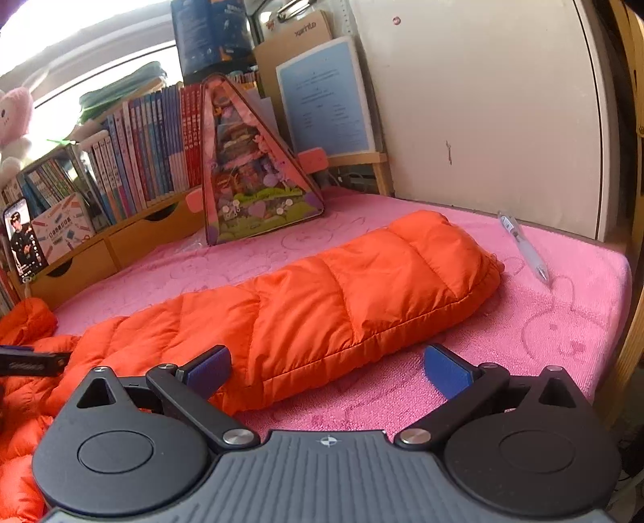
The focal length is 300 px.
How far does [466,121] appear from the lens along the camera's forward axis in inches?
11.03

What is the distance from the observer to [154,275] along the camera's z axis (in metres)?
0.401

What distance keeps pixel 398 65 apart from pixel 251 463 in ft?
1.349

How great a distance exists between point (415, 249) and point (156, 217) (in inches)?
18.95

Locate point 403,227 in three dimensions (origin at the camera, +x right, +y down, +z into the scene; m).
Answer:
(0.054, -0.037, 0.217)

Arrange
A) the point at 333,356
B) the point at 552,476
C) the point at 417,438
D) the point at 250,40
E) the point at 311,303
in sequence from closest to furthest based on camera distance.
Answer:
the point at 552,476, the point at 417,438, the point at 333,356, the point at 311,303, the point at 250,40

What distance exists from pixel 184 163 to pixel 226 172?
20.8cm

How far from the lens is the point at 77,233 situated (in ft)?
1.344

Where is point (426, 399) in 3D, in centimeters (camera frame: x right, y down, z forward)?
(4.7, 5.8, 13.3)

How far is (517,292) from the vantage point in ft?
0.597

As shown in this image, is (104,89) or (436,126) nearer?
(436,126)

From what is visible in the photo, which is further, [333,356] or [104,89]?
[104,89]

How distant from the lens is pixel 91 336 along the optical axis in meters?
0.200

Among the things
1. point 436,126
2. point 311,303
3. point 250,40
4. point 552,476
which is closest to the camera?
point 552,476

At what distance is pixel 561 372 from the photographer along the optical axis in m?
0.075

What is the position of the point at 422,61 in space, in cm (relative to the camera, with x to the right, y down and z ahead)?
(11.0, -25.5, 27.9)

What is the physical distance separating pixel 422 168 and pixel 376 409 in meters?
0.323

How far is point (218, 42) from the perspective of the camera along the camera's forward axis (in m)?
0.427

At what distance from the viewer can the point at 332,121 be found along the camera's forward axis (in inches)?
16.40

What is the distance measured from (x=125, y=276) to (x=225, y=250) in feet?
0.706

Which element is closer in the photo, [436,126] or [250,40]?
[436,126]

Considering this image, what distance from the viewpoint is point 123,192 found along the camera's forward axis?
0.460 metres

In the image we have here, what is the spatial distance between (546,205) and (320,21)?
1.322 feet
